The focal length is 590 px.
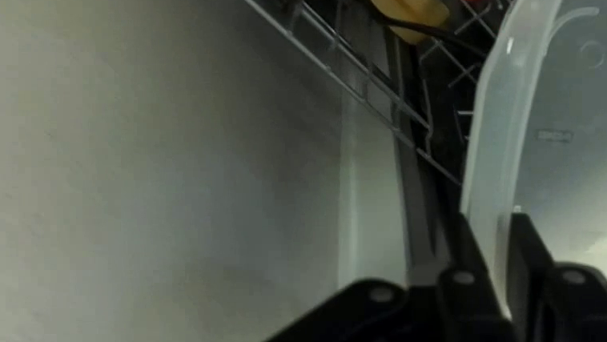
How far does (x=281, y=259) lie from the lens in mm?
504

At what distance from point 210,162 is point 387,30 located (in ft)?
0.841

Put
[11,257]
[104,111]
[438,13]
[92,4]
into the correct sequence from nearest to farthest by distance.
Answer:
[11,257]
[104,111]
[92,4]
[438,13]

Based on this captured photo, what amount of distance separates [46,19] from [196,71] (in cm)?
13.5

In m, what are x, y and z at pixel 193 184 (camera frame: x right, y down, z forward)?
(-0.086, 0.011, 0.485)

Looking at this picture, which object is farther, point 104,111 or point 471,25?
point 471,25

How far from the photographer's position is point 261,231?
0.508m

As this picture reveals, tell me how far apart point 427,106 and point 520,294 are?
451 millimetres

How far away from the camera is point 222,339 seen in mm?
406

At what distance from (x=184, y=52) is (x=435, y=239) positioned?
0.296 metres

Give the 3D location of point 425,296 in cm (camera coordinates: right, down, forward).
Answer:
(2.7, 2.8, 12.6)

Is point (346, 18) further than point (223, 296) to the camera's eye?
Yes

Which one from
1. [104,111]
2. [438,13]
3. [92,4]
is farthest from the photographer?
[438,13]

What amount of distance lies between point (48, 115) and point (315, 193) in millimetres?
264

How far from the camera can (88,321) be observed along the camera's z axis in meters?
0.351

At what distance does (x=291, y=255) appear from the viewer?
20.30 inches

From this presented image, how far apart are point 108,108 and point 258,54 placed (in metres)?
0.248

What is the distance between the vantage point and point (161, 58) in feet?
1.819

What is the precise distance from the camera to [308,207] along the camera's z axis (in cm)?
58.2

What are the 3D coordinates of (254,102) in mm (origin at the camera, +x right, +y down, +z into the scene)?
(-49, -69, 620)

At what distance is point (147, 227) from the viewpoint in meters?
0.424

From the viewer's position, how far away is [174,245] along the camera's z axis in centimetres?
43.1

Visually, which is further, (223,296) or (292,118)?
(292,118)
